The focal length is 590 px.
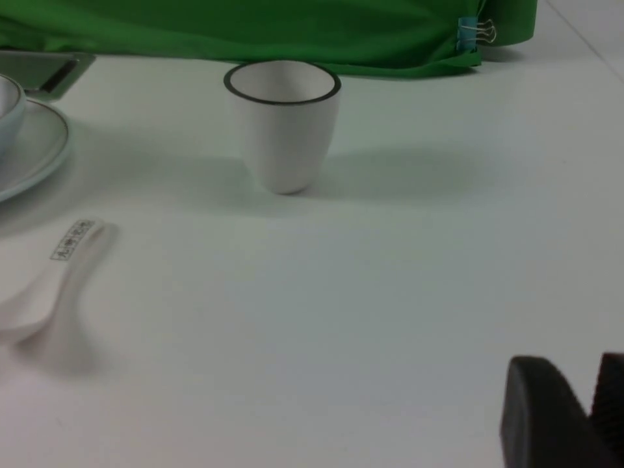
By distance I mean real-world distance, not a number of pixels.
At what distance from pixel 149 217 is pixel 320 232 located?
114mm

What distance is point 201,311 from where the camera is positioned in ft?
1.091

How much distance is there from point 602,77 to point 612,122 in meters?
0.123

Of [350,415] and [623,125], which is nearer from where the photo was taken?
[350,415]

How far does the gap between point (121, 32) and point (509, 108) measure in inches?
15.57

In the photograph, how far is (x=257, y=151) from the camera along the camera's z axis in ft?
1.322

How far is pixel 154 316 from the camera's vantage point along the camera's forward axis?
1.077 feet

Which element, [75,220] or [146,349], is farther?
[75,220]

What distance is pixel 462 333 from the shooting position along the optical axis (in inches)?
12.61

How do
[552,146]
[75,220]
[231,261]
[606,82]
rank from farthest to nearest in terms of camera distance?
[606,82] → [552,146] → [75,220] → [231,261]

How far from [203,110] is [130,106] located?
6.4 centimetres

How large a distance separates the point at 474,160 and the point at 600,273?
0.152 m

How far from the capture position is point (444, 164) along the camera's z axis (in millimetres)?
473

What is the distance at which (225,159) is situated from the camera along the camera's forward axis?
0.468 meters

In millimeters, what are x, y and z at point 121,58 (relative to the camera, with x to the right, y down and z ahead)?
(-194, -180, 630)

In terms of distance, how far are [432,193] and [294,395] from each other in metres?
0.210

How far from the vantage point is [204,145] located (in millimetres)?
485

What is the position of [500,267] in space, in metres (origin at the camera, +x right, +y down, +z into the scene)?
(0.121, 0.021, 0.369)

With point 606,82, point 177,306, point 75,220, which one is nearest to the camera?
point 177,306

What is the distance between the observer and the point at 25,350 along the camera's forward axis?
1.013 feet

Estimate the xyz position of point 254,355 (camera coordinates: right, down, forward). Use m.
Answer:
(-0.029, 0.063, 0.307)

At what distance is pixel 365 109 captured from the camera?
1.808 ft

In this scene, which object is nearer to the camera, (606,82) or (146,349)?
(146,349)
